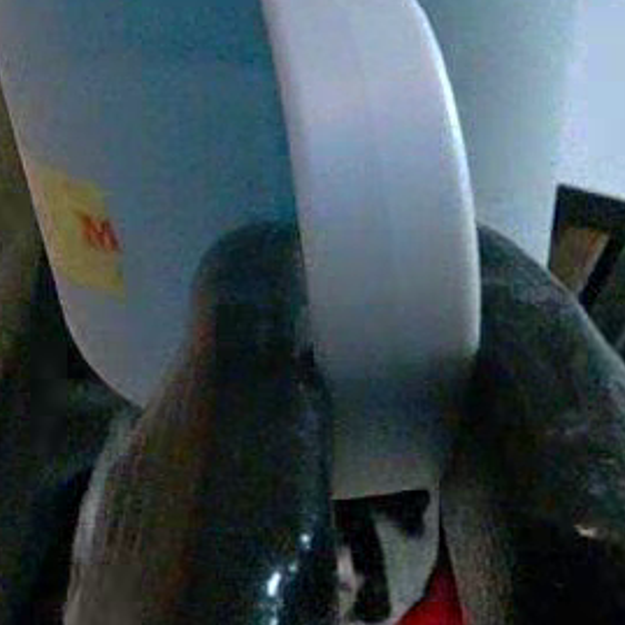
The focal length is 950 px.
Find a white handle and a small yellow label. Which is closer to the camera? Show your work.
White handle: pixel (386, 214), depth ~ 6.8 cm
Small yellow label: pixel (82, 238), depth ~ 12.1 cm
Depths: 6.8 < 12.1
Closer to the camera: white handle
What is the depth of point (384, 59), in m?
0.073
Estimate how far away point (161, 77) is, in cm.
9.6
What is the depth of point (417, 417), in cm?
7.3
